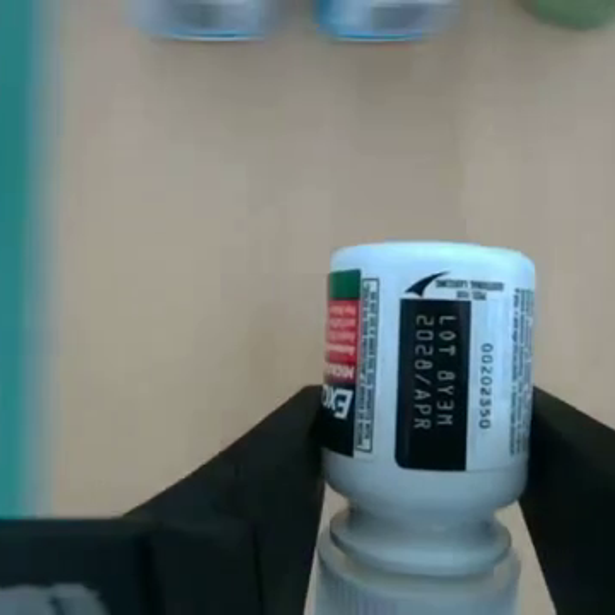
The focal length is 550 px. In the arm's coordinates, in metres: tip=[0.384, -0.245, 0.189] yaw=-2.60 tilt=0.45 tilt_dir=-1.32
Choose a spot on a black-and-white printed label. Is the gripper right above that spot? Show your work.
Black-and-white printed label: at (429, 402)
Spot straight below the gripper: (413, 402)
Offset right in the image: about -0.004 m
Offset up in the image: about 0.003 m
Image right, in the arm's axes = (cos(yaw), sin(yaw)) = (cos(-2.60), sin(-2.60)) = (-0.857, -0.516)
Image up, in the arm's axes = (-sin(yaw), cos(yaw)) = (0.516, -0.857)
Move = offset right * image right + offset up * image up = -0.004 * (-0.857, -0.516) + 0.003 * (0.516, -0.857) = (0.005, -0.001) m
Target = tip + move = (0.384, -0.245) + (0.005, -0.001) = (0.389, -0.246) m
Distance to move = sqrt(0.005^2 + (-0.001)^2) = 0.005 m
Lined up (within 0.02 m)? 0.005 < 0.02, so yes
